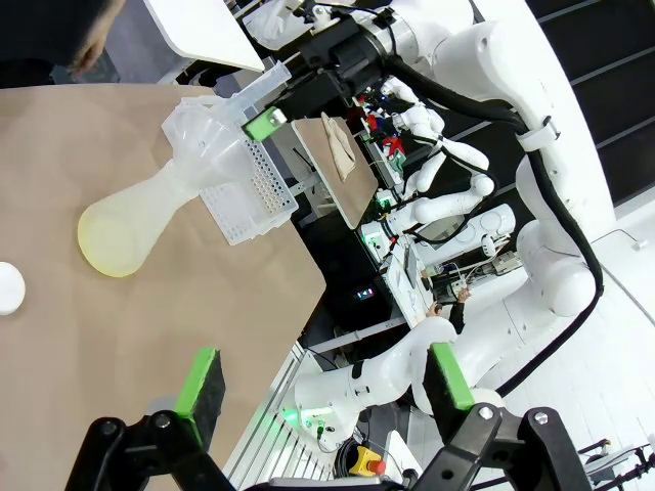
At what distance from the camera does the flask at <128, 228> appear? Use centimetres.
36.5 cm
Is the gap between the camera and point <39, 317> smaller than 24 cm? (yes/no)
no
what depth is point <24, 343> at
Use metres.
0.273 m
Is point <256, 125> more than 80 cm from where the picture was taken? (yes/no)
no
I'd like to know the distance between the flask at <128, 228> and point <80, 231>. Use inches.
3.1 in
